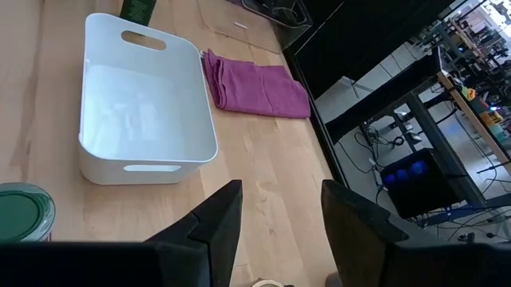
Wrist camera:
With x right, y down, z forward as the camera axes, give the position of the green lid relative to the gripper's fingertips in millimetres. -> (-158, 19, 51)
